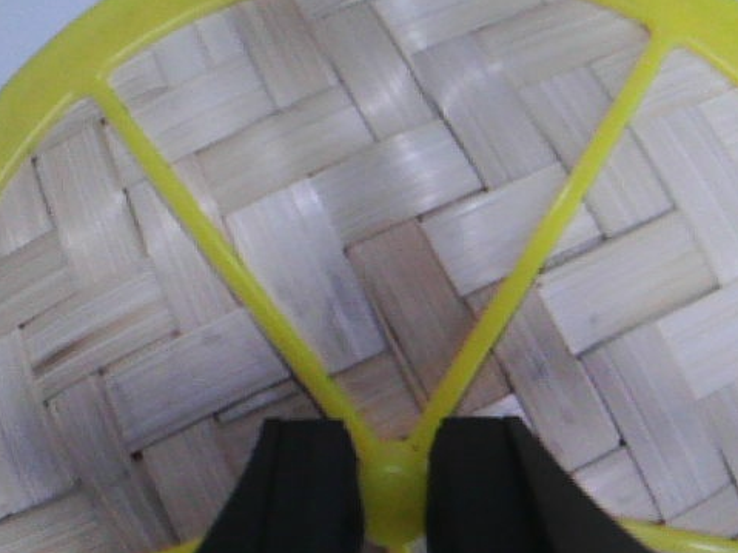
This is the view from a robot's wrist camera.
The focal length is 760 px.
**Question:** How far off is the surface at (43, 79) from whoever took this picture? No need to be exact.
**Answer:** Roughly 6 in from the viewpoint.

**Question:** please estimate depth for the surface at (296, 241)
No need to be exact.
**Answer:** Its depth is about 5 in.

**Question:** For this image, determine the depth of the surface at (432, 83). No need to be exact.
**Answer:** It's roughly 6 in from the lens.

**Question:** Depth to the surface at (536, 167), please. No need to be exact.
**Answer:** Around 5 in.

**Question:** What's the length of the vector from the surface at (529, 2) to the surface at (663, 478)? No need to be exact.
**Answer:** Around 4 in, point to point.

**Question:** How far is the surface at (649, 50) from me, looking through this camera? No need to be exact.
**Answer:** Its depth is about 6 in.

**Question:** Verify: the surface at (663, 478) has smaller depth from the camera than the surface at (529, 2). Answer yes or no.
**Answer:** Yes.

